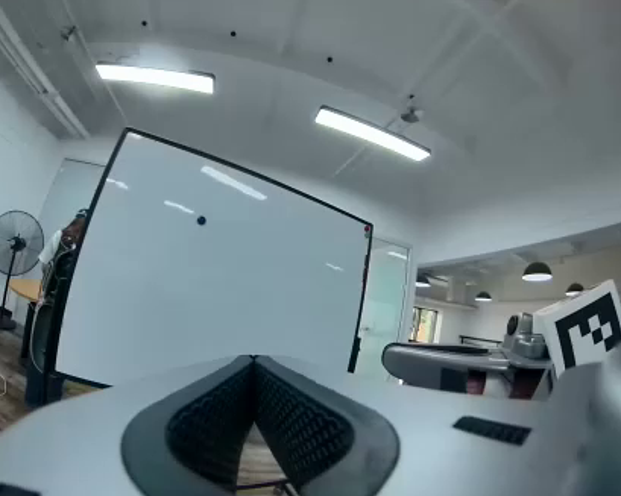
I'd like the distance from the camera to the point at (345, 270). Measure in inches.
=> 40.4 inches
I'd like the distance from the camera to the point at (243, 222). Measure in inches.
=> 30.5 inches
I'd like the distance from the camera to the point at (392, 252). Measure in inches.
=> 149.5 inches
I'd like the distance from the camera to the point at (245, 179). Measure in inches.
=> 31.2 inches
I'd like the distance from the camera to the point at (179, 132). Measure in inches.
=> 106.3 inches
